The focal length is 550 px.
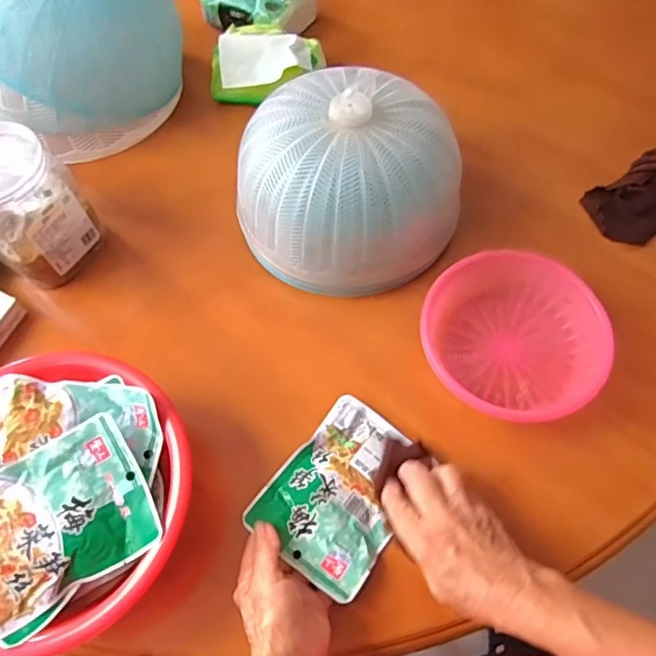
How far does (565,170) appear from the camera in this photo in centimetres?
65.7

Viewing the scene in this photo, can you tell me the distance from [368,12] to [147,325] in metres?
0.576

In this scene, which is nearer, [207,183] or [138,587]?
[138,587]

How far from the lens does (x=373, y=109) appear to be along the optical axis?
532mm

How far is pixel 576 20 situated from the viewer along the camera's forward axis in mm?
749

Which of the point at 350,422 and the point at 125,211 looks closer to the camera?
the point at 350,422

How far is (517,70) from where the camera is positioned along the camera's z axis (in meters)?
0.742

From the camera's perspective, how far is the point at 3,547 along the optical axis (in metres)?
0.409

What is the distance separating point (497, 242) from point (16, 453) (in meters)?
0.505

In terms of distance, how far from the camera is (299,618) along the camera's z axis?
15.75 inches

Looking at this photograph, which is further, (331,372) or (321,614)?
(331,372)

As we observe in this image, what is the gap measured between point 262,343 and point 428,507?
23.5 centimetres

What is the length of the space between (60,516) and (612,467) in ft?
1.542

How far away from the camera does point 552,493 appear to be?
1.609ft

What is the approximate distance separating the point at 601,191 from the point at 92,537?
0.621 m

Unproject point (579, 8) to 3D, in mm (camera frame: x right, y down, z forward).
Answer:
(344, -438, 757)

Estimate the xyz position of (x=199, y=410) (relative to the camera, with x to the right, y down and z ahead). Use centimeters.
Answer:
(-12.5, 8.0, 53.8)

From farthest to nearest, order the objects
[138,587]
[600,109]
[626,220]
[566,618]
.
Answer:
[600,109] > [626,220] > [138,587] > [566,618]

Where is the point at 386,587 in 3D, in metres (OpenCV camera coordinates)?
(0.049, 0.219, 0.464)

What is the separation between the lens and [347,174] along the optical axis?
1.657 feet

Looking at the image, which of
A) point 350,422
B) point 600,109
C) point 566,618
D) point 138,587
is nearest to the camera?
point 566,618

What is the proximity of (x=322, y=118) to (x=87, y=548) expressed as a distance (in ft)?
1.389

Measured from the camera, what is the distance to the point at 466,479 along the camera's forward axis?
505 millimetres
